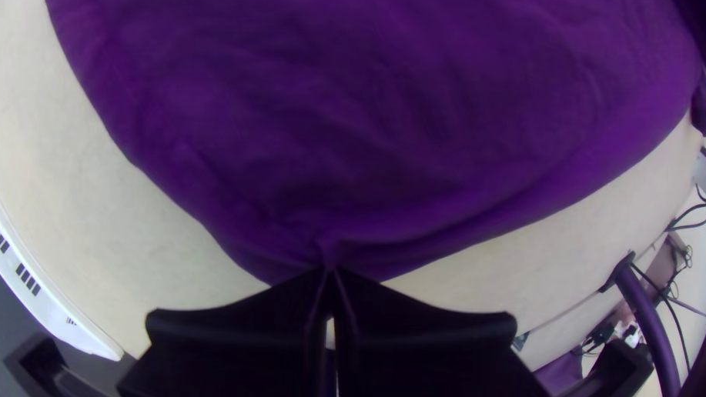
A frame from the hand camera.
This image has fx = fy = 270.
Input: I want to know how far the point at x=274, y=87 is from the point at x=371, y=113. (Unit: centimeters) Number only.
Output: 3.0
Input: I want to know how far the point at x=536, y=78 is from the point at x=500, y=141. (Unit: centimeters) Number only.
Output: 3.0
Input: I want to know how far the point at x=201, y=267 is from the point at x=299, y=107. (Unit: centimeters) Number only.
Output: 9.3
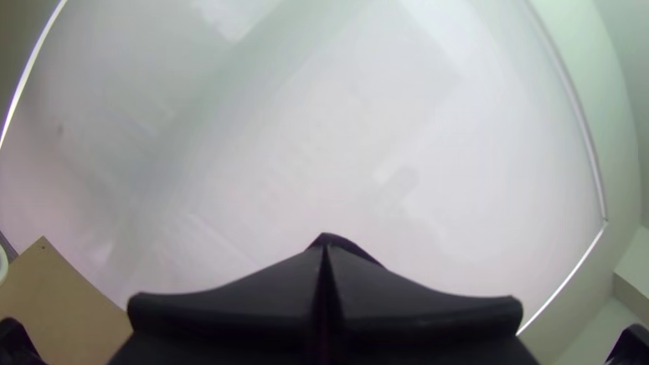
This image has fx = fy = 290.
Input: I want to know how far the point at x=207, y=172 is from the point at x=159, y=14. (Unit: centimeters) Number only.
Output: 35.2
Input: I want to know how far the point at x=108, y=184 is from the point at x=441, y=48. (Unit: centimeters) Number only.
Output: 80.4
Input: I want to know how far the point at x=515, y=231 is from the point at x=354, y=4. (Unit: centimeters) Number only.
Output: 75.1
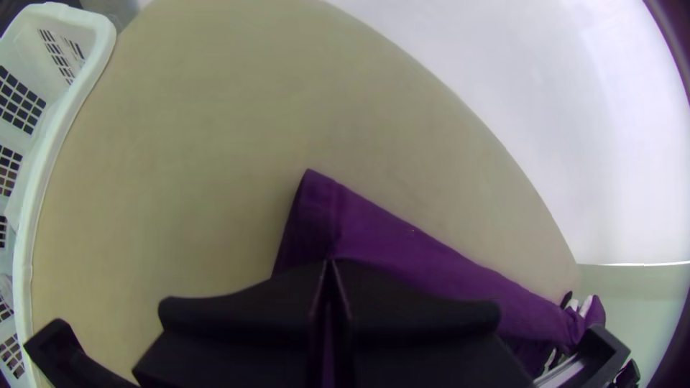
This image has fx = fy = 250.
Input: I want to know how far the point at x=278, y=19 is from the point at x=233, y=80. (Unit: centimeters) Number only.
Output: 7.9
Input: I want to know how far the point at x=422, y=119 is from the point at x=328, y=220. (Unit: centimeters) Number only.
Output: 13.8
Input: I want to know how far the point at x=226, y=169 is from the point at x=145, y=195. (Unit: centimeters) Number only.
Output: 6.3
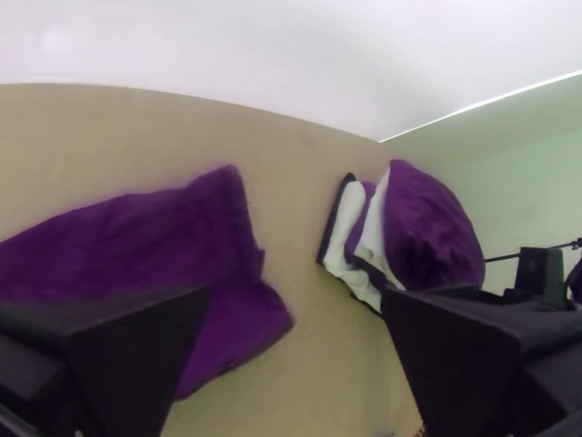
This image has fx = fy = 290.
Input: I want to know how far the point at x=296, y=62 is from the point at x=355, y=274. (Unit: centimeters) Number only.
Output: 38.1
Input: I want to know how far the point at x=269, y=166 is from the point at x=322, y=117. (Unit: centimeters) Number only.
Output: 38.1
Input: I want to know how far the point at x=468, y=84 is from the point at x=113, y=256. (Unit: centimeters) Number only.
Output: 85.5
